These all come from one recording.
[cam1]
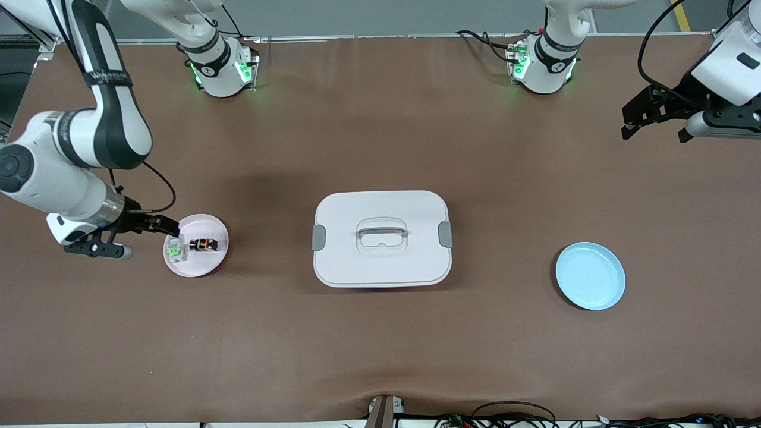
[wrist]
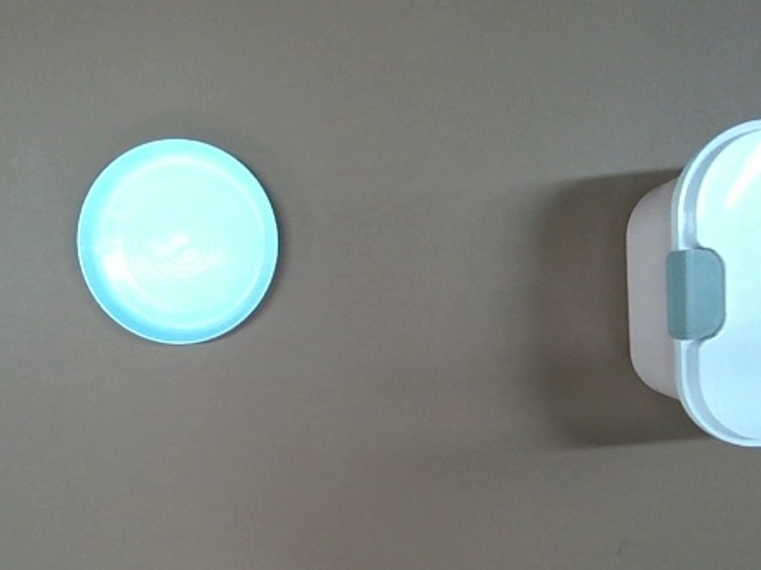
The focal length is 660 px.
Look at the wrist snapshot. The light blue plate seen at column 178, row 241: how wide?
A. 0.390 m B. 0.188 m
B
